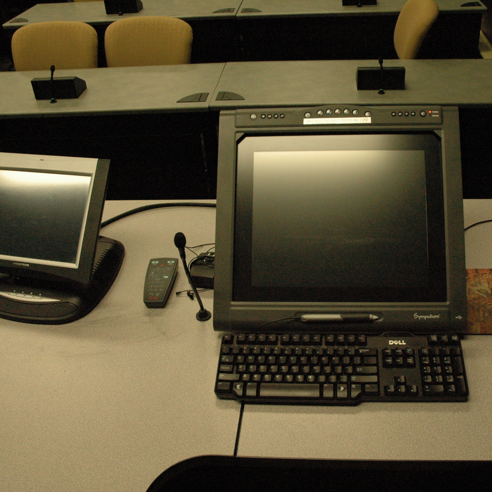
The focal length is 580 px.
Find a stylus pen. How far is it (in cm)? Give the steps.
Pixel: (338, 318)
Endpoints: (300, 318), (379, 318)
Apparent size = 379 - 300 = 79 px
Real size: about 14.9 cm
Distance from the camera = focal length * real size / apparent size = 580 * 14.9 / 79 = 109.4 cm
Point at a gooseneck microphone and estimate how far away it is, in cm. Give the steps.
Pixel: (181, 248)
Endpoints: (176, 233), (204, 320)
Apparent size = sqrt((204 - 176)^2 + (320 - 233)^2) = 91 px
Real size: about 17.4 cm
Distance from the camera = focal length * real size / apparent size = 580 * 17.4 / 91 = 110.9 cm
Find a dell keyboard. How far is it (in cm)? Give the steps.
Pixel: (340, 369)
Endpoints: (218, 367), (464, 369)
Apparent size = sqrt((464 - 218)^2 + (369 - 367)^2) = 246 px
Real size: about 44.3 cm
Distance from the camera = focal length * real size / apparent size = 580 * 44.3 / 246 = 104.4 cm
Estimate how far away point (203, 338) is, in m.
1.155
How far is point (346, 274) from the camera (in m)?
1.110
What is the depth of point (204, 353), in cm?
112.4
